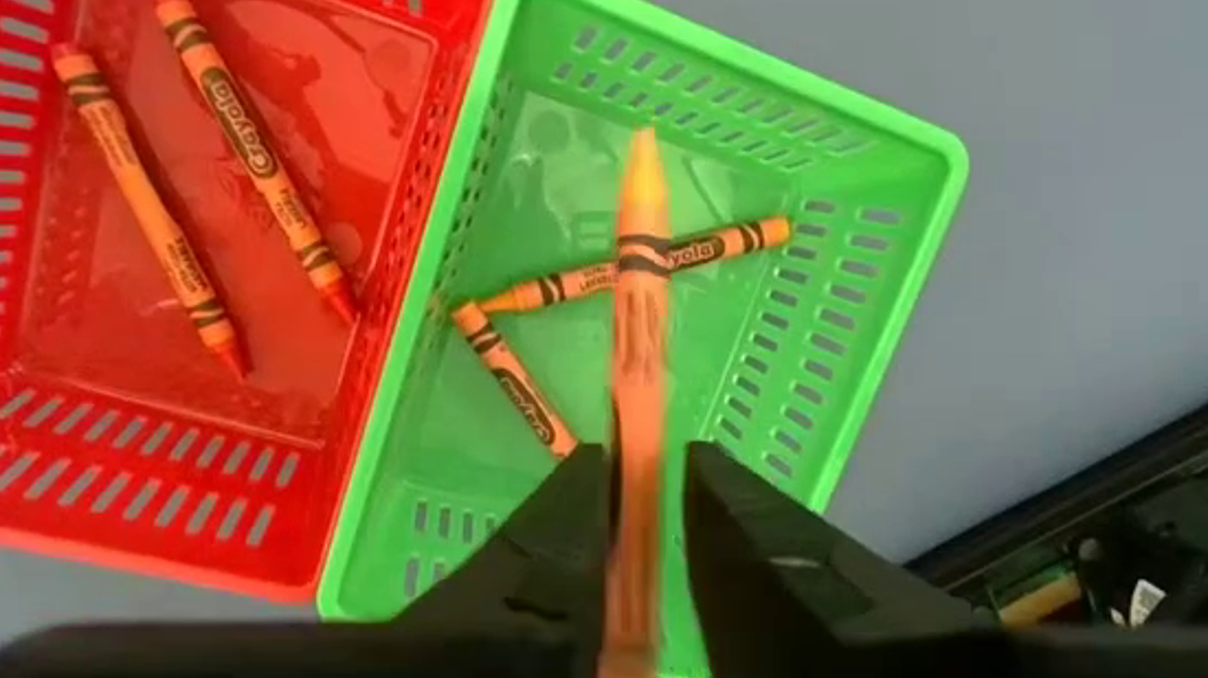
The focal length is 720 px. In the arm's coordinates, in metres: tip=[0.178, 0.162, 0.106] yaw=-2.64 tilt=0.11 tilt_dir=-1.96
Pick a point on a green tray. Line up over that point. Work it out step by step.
Green tray: at (826, 319)
Where the gripper would land: (584, 312)
Gap right in the image ≈ 0.062 m
Gap up in the image ≈ 0.003 m
Image right, in the arm's axes = (cos(yaw), sin(yaw)) = (cos(-2.64), sin(-2.64)) = (-0.877, -0.481)
Image up, in the arm's axes = (-sin(yaw), cos(yaw)) = (0.481, -0.877)
Move = gap right × image right + gap up × image up = 0.062 × (-0.877, -0.481) + 0.003 × (0.481, -0.877) = (-0.053, -0.032) m
Target = tip + move = (0.178, 0.162) + (-0.053, -0.032) = (0.125, 0.130) m
Distance to move = √((-0.053)² + (-0.032)²) = 0.062 m
Lined up before the move (within 0.02 m)? 0.062 ≥ 0.02, so no
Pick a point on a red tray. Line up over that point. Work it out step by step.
Red tray: at (14, 428)
Where the gripper would land: (584, 312)
Gap right in the image ≈ -0.148 m
Gap up in the image ≈ -0.023 m
Image right, in the arm's axes = (cos(yaw), sin(yaw)) = (cos(-2.64), sin(-2.64)) = (-0.877, -0.481)
Image up, in the arm's axes = (-sin(yaw), cos(yaw)) = (0.481, -0.877)
Move = gap right × image right + gap up × image up = -0.148 × (-0.877, -0.481) + (-0.023) × (0.481, -0.877) = (0.119, 0.091) m
Target = tip + move = (0.178, 0.162) + (0.119, 0.091) = (0.297, 0.253) m
Distance to move = √(0.119² + 0.091²) = 0.150 m
Lined up before the move (within 0.02 m)? 0.150 ≥ 0.02, so no
